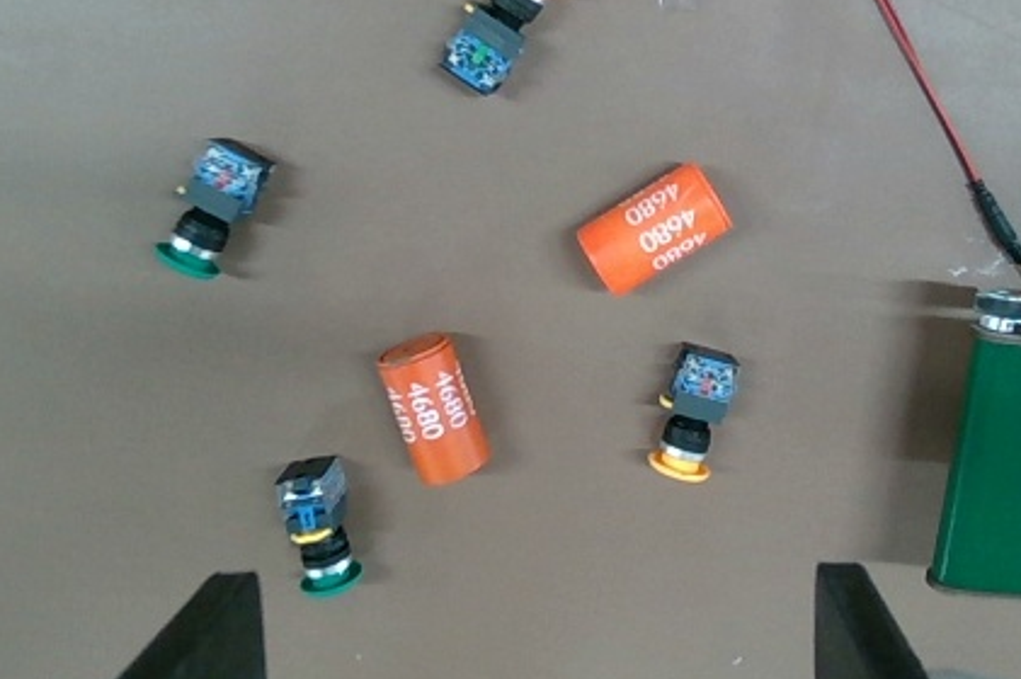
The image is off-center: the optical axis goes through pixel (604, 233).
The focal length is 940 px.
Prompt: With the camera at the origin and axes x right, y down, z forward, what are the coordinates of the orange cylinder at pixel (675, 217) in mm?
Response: (40, -10, 531)

